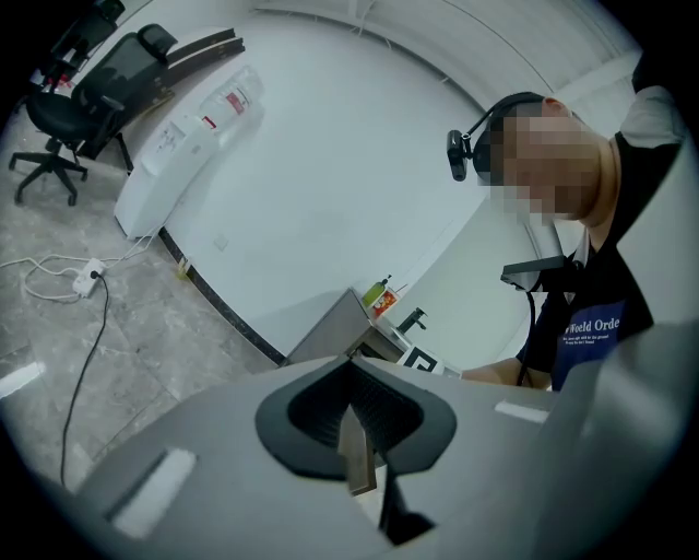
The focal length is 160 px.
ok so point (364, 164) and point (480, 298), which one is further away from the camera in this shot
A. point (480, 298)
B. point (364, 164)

A

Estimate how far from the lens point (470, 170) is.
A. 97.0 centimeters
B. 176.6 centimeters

A

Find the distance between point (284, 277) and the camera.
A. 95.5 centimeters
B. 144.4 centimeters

A

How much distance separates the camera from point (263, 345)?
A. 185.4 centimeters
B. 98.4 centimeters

B

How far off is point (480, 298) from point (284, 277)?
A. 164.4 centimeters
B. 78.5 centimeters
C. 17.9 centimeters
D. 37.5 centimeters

A

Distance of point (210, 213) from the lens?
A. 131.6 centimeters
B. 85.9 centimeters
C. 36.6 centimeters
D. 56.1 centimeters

B

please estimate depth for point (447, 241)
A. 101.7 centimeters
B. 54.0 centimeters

A

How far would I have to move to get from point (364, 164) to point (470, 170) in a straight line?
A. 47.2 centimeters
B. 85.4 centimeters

B

